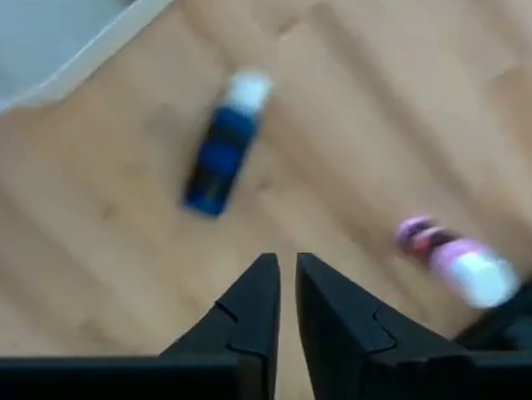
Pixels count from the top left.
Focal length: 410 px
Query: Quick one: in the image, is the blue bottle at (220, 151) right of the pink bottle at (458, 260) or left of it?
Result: left
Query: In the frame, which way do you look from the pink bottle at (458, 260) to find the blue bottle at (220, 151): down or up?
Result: up
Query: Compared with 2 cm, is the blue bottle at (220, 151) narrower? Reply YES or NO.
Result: NO
